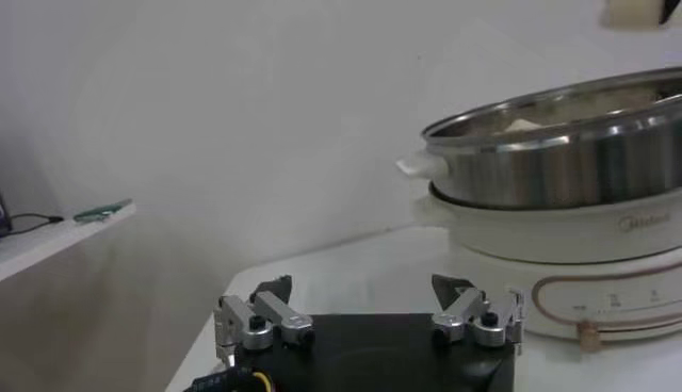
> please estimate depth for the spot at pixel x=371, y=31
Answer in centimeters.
65.6 centimeters from the camera.
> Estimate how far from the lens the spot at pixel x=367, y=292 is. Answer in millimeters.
The spot at pixel x=367, y=292 sits about 532 millimeters away.
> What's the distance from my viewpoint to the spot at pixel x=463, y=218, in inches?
That's 14.8 inches.
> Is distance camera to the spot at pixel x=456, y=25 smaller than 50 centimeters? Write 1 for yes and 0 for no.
0
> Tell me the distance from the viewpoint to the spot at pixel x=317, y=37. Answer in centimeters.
Depth: 66.0 centimeters.
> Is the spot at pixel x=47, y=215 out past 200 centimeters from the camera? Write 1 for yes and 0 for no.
0
